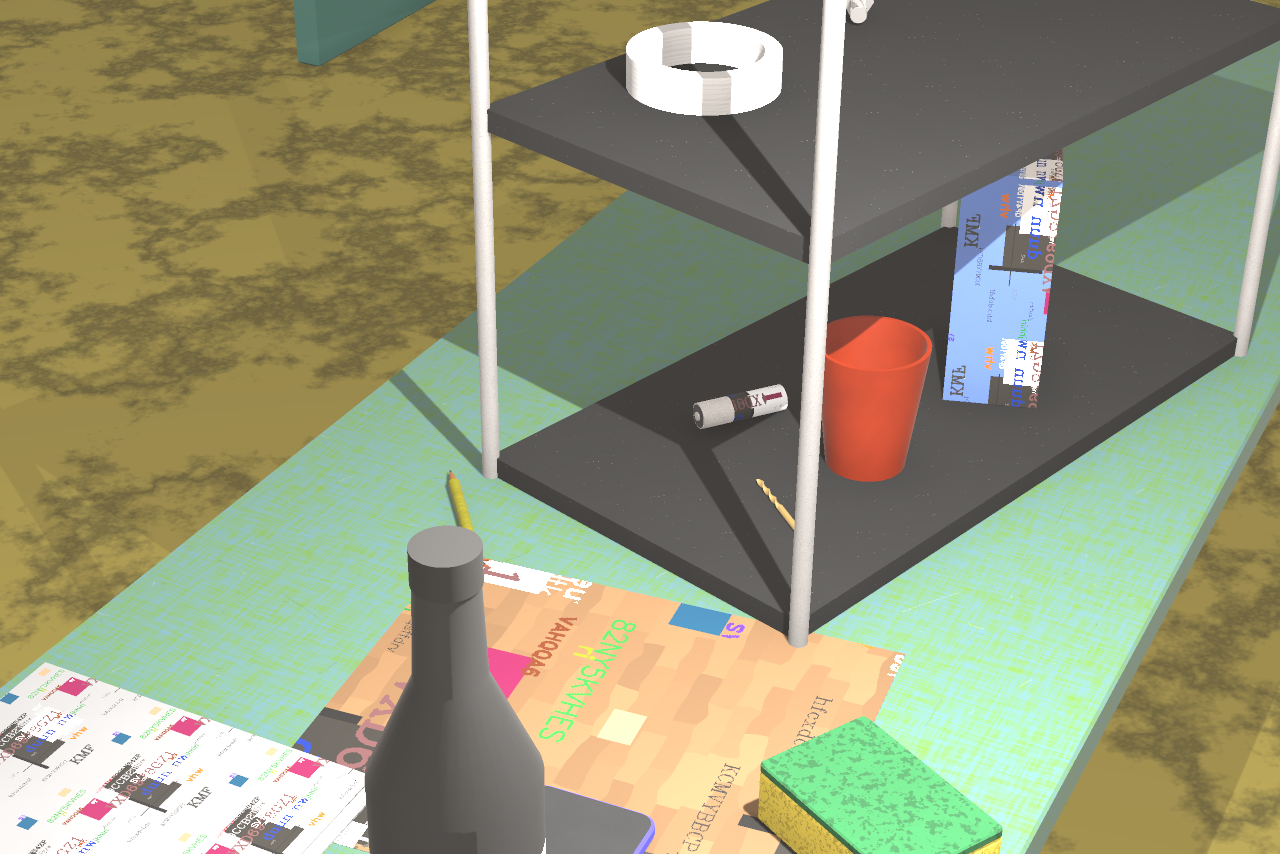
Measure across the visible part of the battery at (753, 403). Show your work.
Physical size ≈ 6.8 cm
Opposite edges: (694, 416), (786, 396)
Size in pixels = √((786 - 694)² + (416 - 396)²) = 94 px
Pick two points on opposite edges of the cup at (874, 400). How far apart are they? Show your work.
Physical size ≈ 11.1 cm
Opposite edges: (870, 481), (880, 316)
Size in pixels = √((880 - 870)² + (481 - 316)²) = 165 px
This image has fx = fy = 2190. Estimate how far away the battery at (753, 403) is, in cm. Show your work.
Depth = focal length · physical size / size in pixels = 2190 · 6.8 / 94 = 158.4 cm
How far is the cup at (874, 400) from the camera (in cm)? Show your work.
Depth = focal length · physical size / size in pixels = 2190 · 11.1 / 165 = 147.3 cm
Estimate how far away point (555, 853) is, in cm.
114.5
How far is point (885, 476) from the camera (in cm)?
145.0
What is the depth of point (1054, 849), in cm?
236.5
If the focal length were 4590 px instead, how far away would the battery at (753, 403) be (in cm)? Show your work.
Depth = focal length · physical size / size in pixels = 4590 · 6.8 / 94 = 332.0 cm
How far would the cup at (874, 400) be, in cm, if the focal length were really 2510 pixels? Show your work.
Depth = focal length · physical size / size in pixels = 2510 · 11.1 / 165 = 168.9 cm
